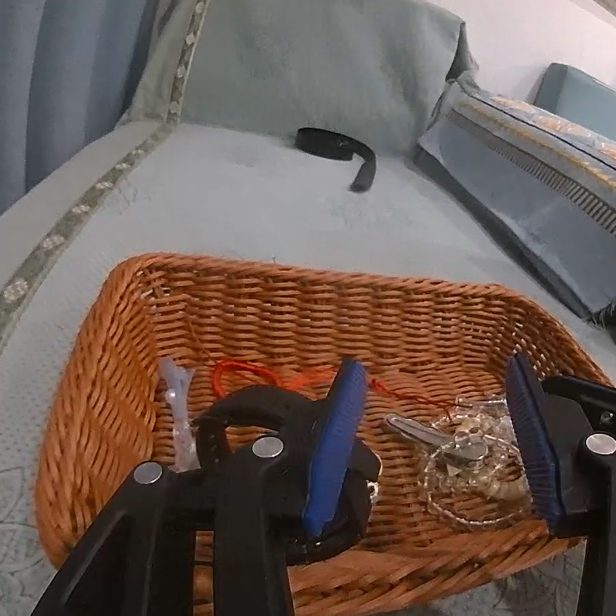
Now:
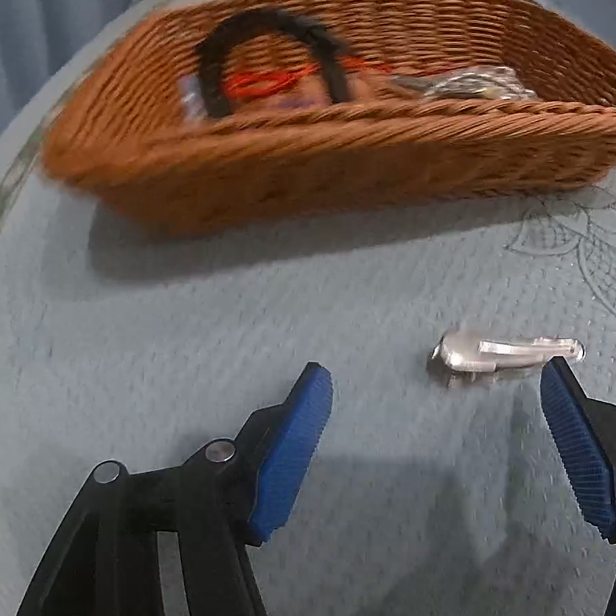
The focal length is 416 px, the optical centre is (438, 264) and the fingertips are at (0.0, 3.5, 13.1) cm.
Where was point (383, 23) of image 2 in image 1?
[379, 320]
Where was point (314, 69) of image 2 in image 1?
[301, 364]
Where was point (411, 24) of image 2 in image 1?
[407, 322]
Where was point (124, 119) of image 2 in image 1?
[111, 433]
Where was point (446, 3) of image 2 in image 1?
[445, 300]
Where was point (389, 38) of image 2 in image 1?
[383, 337]
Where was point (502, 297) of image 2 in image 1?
out of view
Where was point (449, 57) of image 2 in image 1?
[439, 359]
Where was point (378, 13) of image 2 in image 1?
[376, 309]
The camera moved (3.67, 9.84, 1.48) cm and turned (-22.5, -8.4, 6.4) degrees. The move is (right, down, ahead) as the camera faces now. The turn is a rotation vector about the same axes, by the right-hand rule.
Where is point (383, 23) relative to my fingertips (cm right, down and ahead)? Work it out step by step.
Same point in image 1: (379, 320)
Lens distortion: too large to triangulate
Estimated depth ≈ 25.0 cm
Right of the camera ≈ -3.8 cm
Down from the camera ≈ -16.6 cm
From the fingertips = (right, down, depth) - fingertips = (-3.8, -16.6, 25.0) - (0.0, 3.5, 13.1) = (-3.8, -20.1, 11.9) cm
Between the fingers? no
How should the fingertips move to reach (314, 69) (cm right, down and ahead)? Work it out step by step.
Same point in image 1: (301, 364)
Lens distortion: too large to triangulate
Estimated depth ≈ 24.1 cm
Right of the camera ≈ -8.1 cm
Down from the camera ≈ -12.6 cm
From the fingertips = (right, down, depth) - fingertips = (-8.1, -12.6, 24.1) - (0.0, 3.5, 13.1) = (-8.1, -16.1, 11.0) cm
Between the fingers? no
